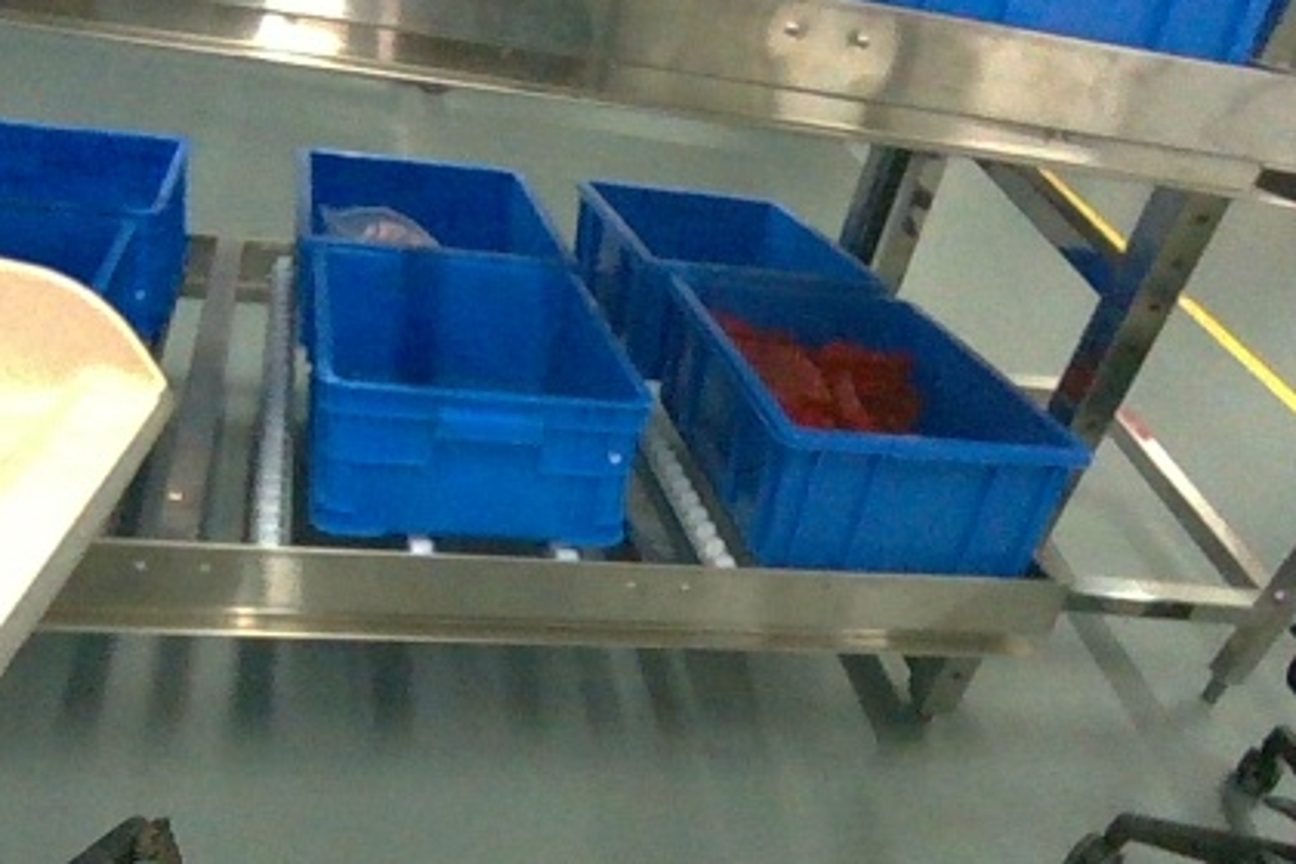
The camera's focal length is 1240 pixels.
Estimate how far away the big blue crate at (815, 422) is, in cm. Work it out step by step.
Physical span ≈ 49.3 cm
Edges: (672, 415), (1073, 437)
Apparent span = sqrt((1073 - 672)^2 + (437 - 415)^2) = 402 px
Depth = focal length * physical span / apparent span = 1240 * 49.3 / 402 = 152.1 cm
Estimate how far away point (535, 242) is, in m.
1.833
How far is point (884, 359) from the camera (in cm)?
170.8
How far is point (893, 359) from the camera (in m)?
1.714
